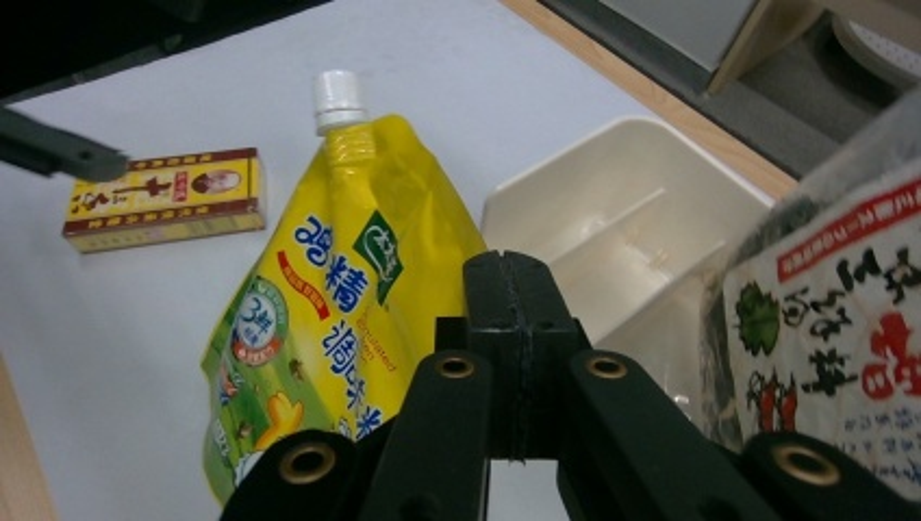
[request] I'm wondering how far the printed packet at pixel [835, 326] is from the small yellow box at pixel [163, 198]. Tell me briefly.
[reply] That's roughly 36.8 cm.
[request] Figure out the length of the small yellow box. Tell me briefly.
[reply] I'd put the small yellow box at 12.4 cm.
